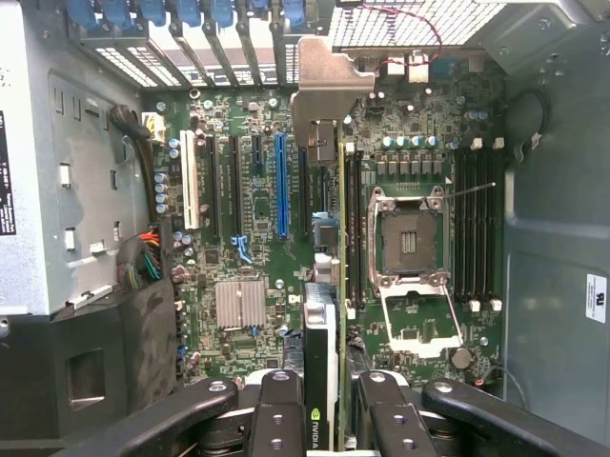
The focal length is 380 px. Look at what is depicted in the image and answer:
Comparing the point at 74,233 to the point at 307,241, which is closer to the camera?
the point at 74,233

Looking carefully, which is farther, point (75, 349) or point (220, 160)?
point (220, 160)

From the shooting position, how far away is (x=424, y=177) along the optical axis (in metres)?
0.346

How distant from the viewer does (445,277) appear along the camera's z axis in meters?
0.351

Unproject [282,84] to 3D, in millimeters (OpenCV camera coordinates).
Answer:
(-19, -130, 328)

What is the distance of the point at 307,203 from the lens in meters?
0.344

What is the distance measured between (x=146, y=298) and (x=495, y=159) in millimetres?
321

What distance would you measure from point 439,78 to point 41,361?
1.195 feet

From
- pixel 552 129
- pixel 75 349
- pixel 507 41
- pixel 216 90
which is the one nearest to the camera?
pixel 75 349

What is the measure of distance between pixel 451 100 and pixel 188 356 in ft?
1.120

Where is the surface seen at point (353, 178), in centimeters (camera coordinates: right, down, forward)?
(4.4, -4.9, 34.2)

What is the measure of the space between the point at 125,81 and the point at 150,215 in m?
0.114

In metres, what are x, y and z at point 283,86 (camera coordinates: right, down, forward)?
(-0.018, -0.131, 0.333)

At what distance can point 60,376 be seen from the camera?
0.205m

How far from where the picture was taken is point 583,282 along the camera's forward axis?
0.844ft

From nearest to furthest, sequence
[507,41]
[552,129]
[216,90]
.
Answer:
[507,41]
[552,129]
[216,90]

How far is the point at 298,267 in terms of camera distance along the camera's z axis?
0.350 m

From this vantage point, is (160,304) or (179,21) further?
(160,304)

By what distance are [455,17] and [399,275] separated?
211 millimetres

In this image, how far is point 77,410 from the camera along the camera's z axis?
21.3cm

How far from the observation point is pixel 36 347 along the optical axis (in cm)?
20.0

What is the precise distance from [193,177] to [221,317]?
13.1 cm

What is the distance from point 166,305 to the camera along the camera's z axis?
30.7 cm
